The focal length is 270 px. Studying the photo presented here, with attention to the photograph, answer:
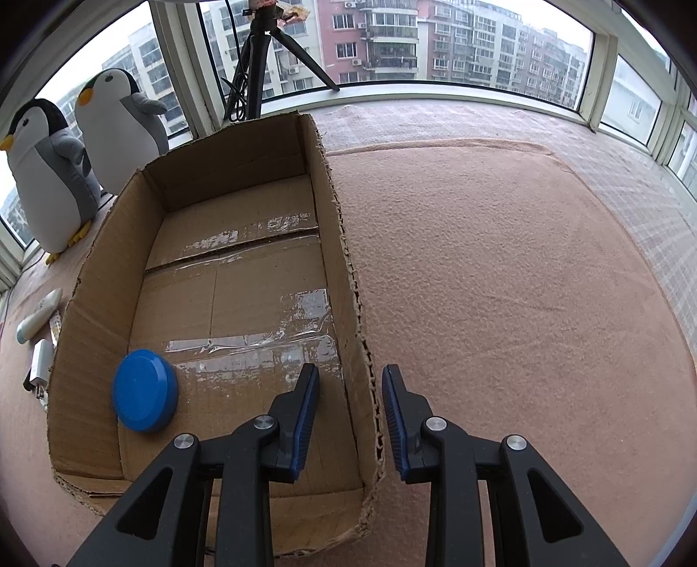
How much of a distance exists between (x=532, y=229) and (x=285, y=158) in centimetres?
21.5

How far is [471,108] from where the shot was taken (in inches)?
12.77

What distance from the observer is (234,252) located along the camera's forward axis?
18.1 cm

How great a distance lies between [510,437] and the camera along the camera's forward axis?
6.9 centimetres

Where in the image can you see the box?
[349, 279]

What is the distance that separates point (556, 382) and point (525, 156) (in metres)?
0.27

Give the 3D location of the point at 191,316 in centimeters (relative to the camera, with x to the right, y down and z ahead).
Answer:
(-10.5, 0.9, 15.6)

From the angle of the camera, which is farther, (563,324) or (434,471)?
(563,324)

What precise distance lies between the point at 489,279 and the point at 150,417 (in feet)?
0.71

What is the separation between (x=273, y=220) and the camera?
194 millimetres

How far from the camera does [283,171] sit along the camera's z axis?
0.21 metres

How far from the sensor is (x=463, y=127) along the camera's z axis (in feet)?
0.91

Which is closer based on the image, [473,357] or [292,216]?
[473,357]

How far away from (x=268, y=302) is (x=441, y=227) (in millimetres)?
128

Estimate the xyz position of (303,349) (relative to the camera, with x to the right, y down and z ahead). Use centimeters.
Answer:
(-2.5, 2.5, 14.2)

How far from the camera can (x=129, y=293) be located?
0.16 meters

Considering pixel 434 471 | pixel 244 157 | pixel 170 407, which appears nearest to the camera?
pixel 434 471

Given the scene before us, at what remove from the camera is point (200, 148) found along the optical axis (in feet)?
0.59
